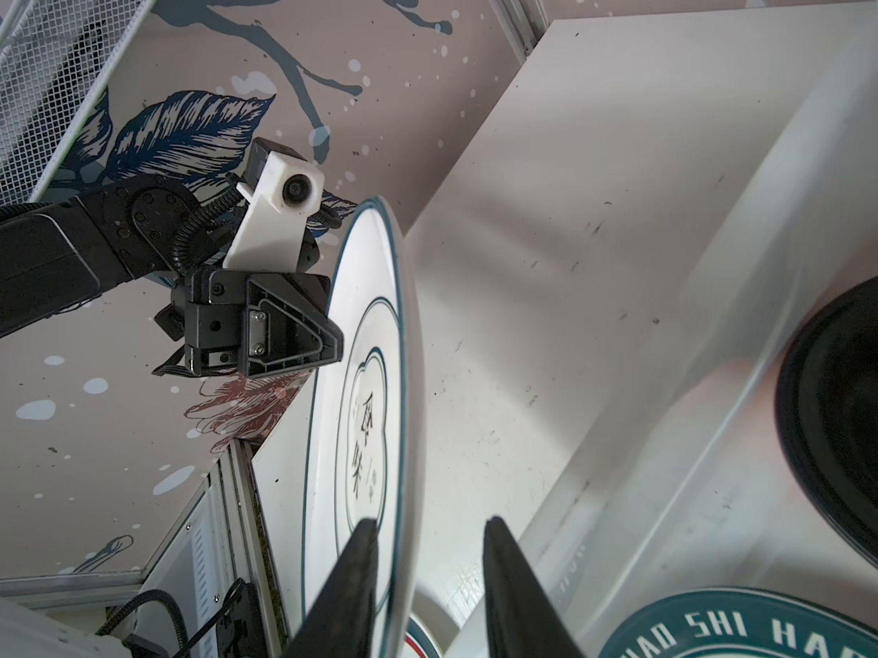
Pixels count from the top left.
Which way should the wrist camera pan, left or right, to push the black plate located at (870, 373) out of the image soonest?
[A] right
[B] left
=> B
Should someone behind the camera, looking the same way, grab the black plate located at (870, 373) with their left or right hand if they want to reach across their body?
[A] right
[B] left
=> B
